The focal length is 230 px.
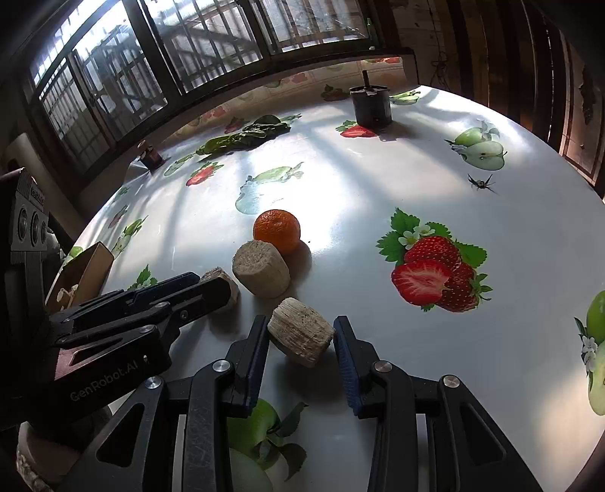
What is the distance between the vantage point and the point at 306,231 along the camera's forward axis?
0.611ft

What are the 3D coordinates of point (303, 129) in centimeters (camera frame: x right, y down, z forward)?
(0.8, -22.6, 35.2)

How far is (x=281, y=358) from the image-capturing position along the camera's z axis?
0.127m

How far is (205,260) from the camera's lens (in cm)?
20.2

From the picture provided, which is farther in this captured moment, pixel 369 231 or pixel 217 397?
pixel 369 231

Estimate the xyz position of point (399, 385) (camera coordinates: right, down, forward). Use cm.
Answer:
(3.4, 4.1, 6.4)

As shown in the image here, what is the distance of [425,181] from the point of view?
186mm

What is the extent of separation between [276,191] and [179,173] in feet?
0.994

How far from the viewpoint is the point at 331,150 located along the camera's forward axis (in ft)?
0.886

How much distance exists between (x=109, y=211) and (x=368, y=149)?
0.656 m

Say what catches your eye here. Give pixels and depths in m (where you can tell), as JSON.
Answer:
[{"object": "open cardboard box", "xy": [87, 273]}, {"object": "large chunk", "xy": [261, 273], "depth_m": 0.135}]

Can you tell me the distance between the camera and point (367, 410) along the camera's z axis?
6.3cm

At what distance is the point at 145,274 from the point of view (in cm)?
22.2

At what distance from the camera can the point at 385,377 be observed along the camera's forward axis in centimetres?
7.0

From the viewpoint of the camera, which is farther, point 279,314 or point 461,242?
point 461,242

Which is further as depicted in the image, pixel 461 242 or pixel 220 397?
pixel 461 242

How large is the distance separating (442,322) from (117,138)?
2.028m

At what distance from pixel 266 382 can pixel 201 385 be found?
0.207 ft
